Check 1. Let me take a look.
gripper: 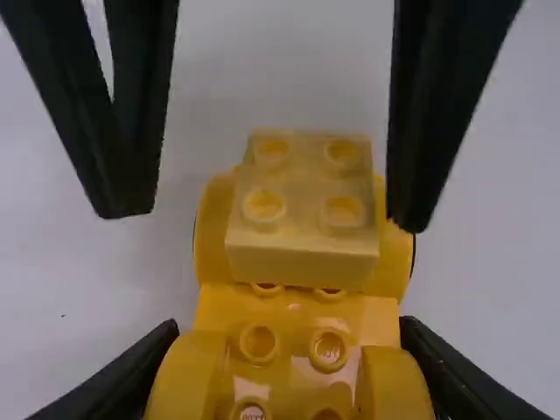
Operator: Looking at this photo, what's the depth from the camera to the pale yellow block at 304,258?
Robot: Estimated at 2.6 inches.
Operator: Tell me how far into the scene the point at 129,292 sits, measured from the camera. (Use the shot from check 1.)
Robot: Roughly 4.3 inches.
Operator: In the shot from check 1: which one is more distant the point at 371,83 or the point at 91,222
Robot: The point at 371,83 is further away.
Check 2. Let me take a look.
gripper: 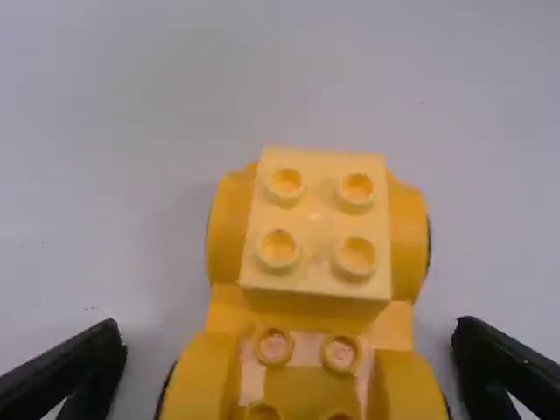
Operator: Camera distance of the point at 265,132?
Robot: Close to 5.7 inches.
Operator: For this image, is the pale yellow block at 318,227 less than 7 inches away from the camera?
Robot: Yes
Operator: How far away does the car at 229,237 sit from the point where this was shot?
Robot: Close to 3.4 inches.
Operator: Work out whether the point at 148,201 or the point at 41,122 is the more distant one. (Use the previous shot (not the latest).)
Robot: The point at 41,122, by depth.
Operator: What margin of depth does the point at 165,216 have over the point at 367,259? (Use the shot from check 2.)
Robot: 2.0 inches more distance.
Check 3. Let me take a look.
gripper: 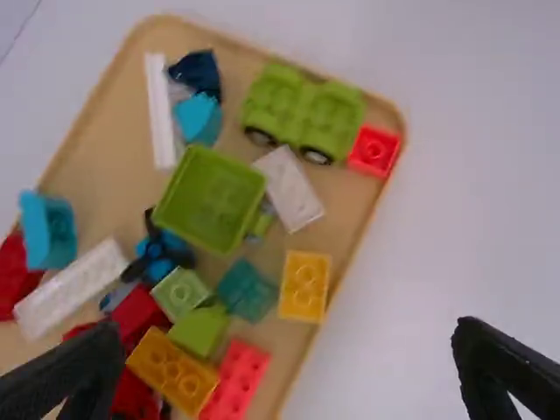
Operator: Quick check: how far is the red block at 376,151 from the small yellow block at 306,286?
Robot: Close to 4.5 inches.
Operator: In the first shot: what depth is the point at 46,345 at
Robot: It's roughly 4.0 inches from the lens.
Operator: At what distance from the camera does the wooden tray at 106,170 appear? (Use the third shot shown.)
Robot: Approximately 11.8 inches.
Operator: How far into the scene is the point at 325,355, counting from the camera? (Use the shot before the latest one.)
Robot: Around 3.1 inches.
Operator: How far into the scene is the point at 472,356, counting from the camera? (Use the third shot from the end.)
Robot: Roughly 4.0 inches from the viewpoint.
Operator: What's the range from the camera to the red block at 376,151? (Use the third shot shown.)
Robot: About 10.3 inches.
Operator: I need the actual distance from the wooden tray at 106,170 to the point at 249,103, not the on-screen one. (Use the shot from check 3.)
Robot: Best guess: 5.6 inches.
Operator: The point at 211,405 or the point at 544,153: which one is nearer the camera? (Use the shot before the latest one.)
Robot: The point at 211,405 is closest.
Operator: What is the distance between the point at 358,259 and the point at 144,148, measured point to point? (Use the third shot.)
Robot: My estimate is 8.2 inches.
